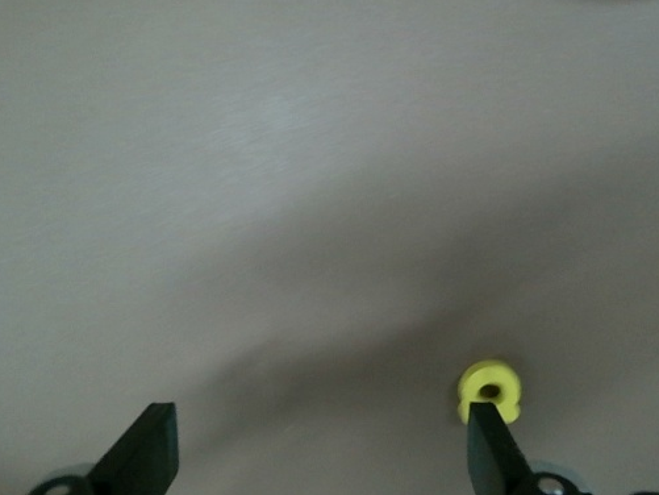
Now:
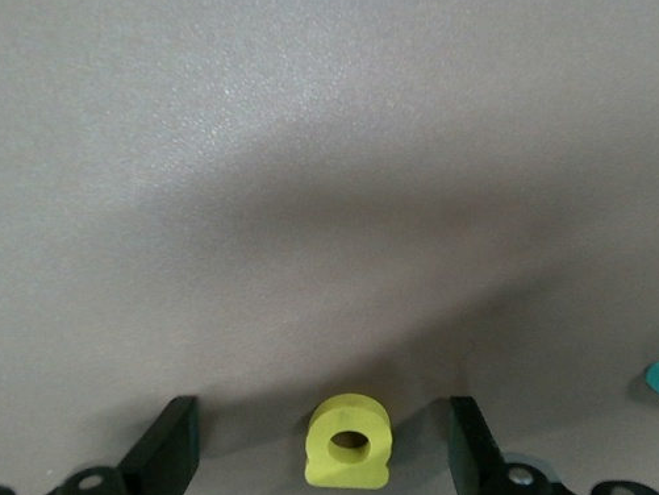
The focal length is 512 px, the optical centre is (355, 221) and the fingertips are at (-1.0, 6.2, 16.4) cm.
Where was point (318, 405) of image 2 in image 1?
[467, 370]
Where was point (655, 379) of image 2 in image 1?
out of view
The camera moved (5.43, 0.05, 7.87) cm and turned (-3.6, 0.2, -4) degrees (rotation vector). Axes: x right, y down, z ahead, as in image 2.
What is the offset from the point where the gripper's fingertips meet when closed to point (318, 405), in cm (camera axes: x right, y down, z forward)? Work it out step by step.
Match in image 1: (467, 370)
Lens distortion: small
Corrected for the turn = (467, 370) rotated by (3.6, -0.2, 4) degrees = (454, 343)
Parallax in x = 454 - 318 = 136 px
Pixels from centre = 454 - 355 = 99 px
Depth = (focal length × move right - pixels from centre × move ahead) / parallax = (512 × 5.43 - 99 × 7.87) / 136 = (2780.16 - 779.13) / 136 = 2001.03 / 136 = 14.7 cm
Right of the camera = (x - centre x) × depth / focal length = (318 - 355) × 14.7 / 512 = -1.1 cm
Down from the camera = (y - centre y) × depth / focal length = (405 - 221) × 14.7 / 512 = 5.3 cm
From the fingertips = (right, down, depth) - fingertips = (-1.1, 5.3, 14.7) - (-1.0, 6.2, 16.4) = (-0.1, -0.9, -1.7) cm
Between the fingers? maybe
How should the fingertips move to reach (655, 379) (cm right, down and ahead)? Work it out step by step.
Match in image 1: out of view, so can't triangulate
Depth by eye ≈ 14.5 cm
Right of the camera = (x - centre x) × depth / focal length = (655 - 355) × 14.5 / 512 = 8.5 cm
Down from the camera = (y - centre y) × depth / focal length = (379 - 221) × 14.5 / 512 = 4.5 cm
From the fingertips = (right, down, depth) - fingertips = (8.5, 4.5, 14.5) - (-1.0, 6.2, 16.4) = (9.5, -1.7, -1.9) cm
Between the fingers? no
